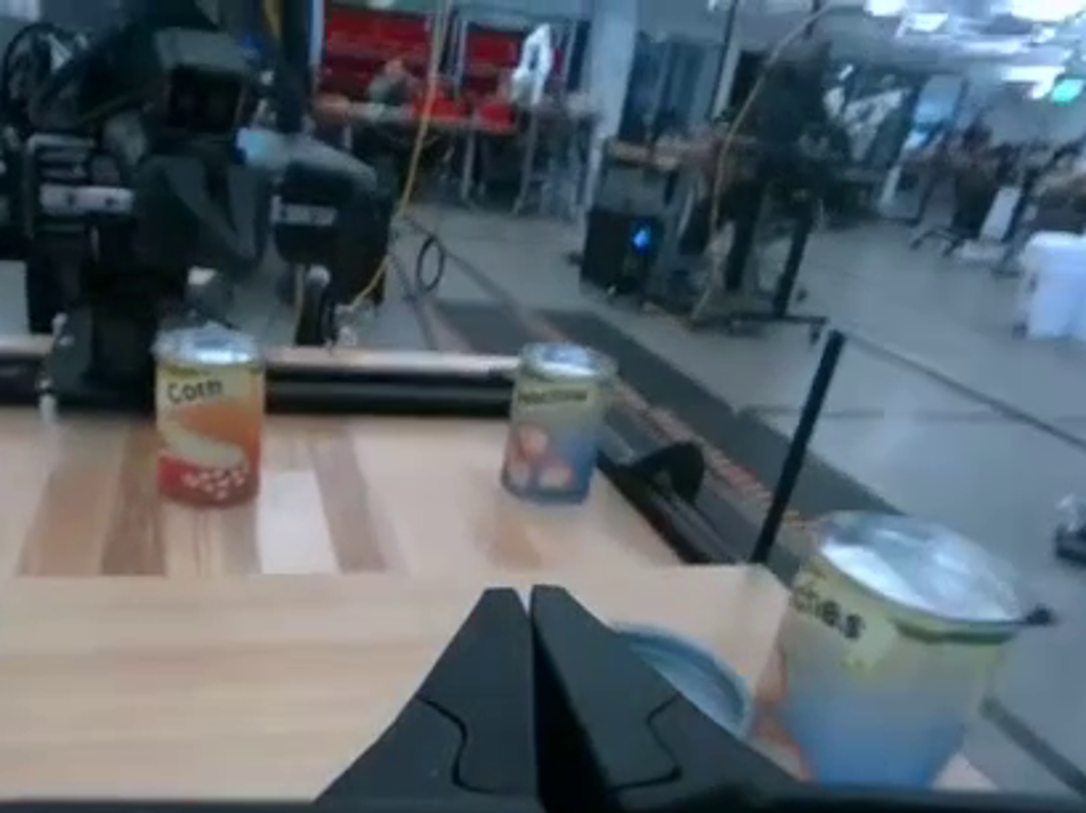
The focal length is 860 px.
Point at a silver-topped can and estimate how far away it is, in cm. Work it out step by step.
Position in the image: (566, 373)
Edges: (538, 502), (572, 343)
Size in pixels = √((572 − 538)² + (502 − 343)²) = 163 px
True size ≈ 11.9 cm
Distance = focal length × true size / size in pixels = 860 × 11.9 / 163 = 62.8 cm
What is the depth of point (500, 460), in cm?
68.6
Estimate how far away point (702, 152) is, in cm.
442.2
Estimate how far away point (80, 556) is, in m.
0.496
